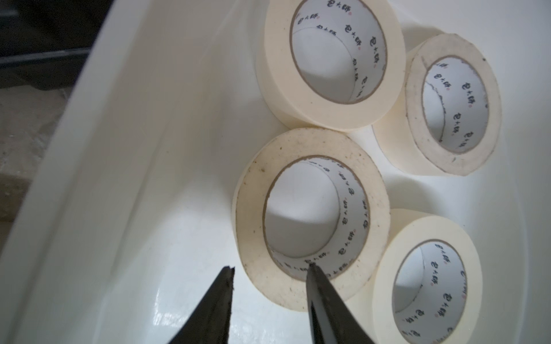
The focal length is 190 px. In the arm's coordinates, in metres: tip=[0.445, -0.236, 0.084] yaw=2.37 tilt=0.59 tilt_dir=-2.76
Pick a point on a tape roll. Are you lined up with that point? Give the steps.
Tape roll: at (444, 151)
Where the gripper would land: (262, 257)
Error right in the image ≈ 0.156 m
Error up in the image ≈ 0.069 m
Image right, in the arm's axes = (cos(yaw), sin(yaw)) = (cos(2.37), sin(2.37)) = (-0.717, 0.697)
Image up, in the arm's axes = (-sin(yaw), cos(yaw)) = (-0.697, -0.717)
Move = error right × image right + error up × image up = 0.156 × (-0.717, 0.697) + 0.069 × (-0.697, -0.717) = (-0.160, 0.059) m
Goal = tip + move = (0.445, -0.236) + (-0.160, 0.059) = (0.285, -0.177) m
Distance to move = √((-0.160)² + 0.059²) = 0.171 m
Lined up (within 0.02 m)? 0.171 ≥ 0.02, so no
